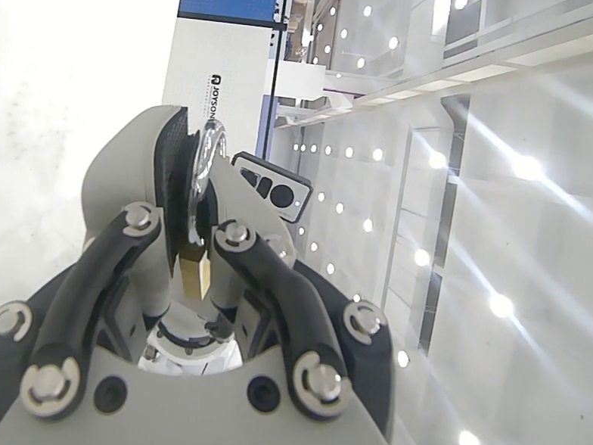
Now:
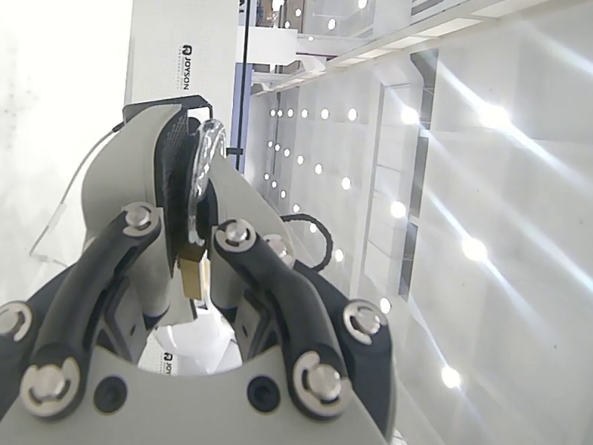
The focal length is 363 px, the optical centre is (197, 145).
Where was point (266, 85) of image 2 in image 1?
[291, 118]
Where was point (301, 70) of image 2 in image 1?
[327, 107]
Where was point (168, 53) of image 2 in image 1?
[198, 81]
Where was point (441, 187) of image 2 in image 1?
[468, 238]
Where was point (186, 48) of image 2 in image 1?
[215, 78]
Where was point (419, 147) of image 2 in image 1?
[446, 194]
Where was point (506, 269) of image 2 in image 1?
[534, 329]
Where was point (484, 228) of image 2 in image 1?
[513, 284]
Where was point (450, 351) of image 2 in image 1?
[469, 414]
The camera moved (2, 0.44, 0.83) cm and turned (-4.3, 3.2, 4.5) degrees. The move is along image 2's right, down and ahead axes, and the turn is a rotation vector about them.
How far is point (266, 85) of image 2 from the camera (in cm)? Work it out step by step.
In image 1: (291, 118)
Lens distortion: small
Without the rotation = (291, 118) rotated by (4.3, -3.2, -4.5) degrees = (267, 84)
Parallax in x = 267 - 266 = 1 px, too small to triangulate
Estimated depth ≈ 659.7 cm
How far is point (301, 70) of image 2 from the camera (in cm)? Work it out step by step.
In image 1: (327, 107)
Lens distortion: small
Without the rotation = (327, 107) rotated by (4.3, -3.2, -4.5) degrees = (302, 71)
Parallax in x = 302 - 301 = 1 px, too small to triangulate
Estimated depth ≈ 628.0 cm
